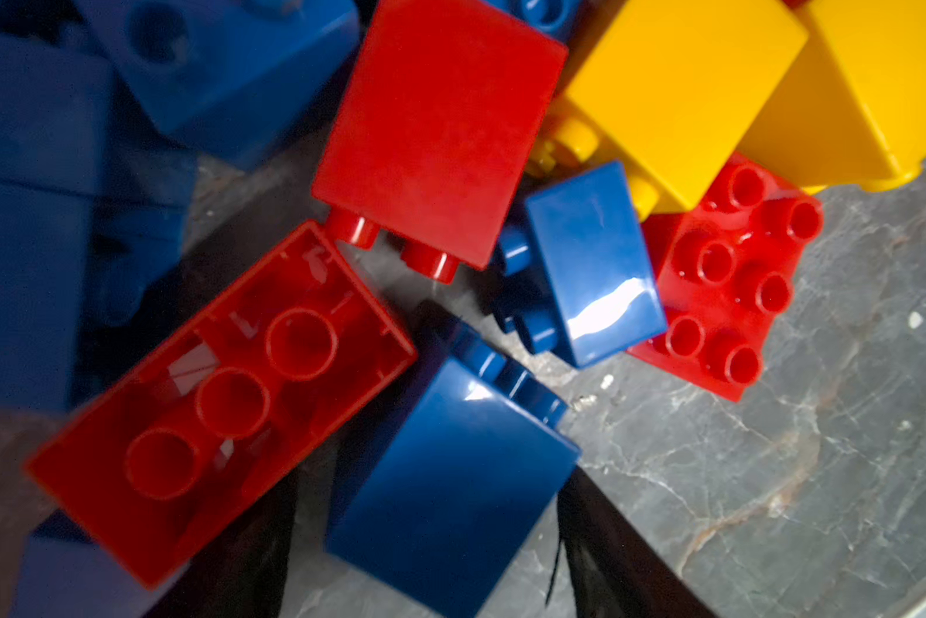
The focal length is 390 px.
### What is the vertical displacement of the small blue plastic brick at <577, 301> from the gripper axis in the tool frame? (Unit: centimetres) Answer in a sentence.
According to the wrist camera, the small blue plastic brick at <577, 301> sits relative to the claw's center line at 5.0 cm up.

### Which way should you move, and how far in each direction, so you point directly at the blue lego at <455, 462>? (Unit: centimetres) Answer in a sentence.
To aim the arm at the blue lego at <455, 462>, jog it 0.5 cm right and 2.7 cm up.

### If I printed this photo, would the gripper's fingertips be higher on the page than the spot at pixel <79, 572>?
Yes.

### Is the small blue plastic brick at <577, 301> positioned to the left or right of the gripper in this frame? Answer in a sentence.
Relative to the end effector, the small blue plastic brick at <577, 301> falls on the right.

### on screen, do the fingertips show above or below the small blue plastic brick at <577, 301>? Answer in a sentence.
The fingertips appear below the small blue plastic brick at <577, 301> in the image.

